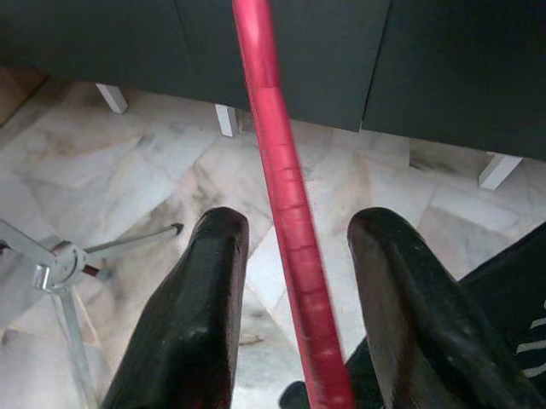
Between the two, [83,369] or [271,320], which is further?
[271,320]

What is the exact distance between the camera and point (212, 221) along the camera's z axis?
9.1 cm

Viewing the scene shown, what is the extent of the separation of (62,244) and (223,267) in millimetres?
585

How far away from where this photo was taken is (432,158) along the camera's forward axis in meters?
0.979

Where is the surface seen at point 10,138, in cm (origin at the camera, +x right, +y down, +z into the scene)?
(-85.8, -21.2, 110.1)

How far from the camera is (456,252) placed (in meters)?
0.836

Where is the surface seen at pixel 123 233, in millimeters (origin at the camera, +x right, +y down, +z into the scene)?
(-405, 79, 907)

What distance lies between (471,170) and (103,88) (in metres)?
1.092

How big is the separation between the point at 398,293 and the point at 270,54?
2.84 inches

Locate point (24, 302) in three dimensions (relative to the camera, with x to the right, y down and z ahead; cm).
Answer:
(-61.7, 24.2, 83.4)

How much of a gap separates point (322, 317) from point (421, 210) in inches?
35.05

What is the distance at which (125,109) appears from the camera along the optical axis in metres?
1.133

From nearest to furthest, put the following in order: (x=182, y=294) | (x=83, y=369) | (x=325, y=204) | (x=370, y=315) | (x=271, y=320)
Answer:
(x=182, y=294) → (x=370, y=315) → (x=83, y=369) → (x=271, y=320) → (x=325, y=204)

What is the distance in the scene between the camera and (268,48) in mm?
98

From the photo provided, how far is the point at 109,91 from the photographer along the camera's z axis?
1.041 meters

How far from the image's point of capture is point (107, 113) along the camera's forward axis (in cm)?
113.2

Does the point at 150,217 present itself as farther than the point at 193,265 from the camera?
Yes

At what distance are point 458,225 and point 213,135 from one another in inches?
28.75

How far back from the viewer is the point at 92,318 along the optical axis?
0.806 metres

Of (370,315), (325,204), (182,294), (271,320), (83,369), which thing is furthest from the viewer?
(325,204)

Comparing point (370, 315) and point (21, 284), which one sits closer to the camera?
point (370, 315)

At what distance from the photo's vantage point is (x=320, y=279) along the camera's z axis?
9.0cm

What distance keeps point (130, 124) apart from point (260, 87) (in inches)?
44.33
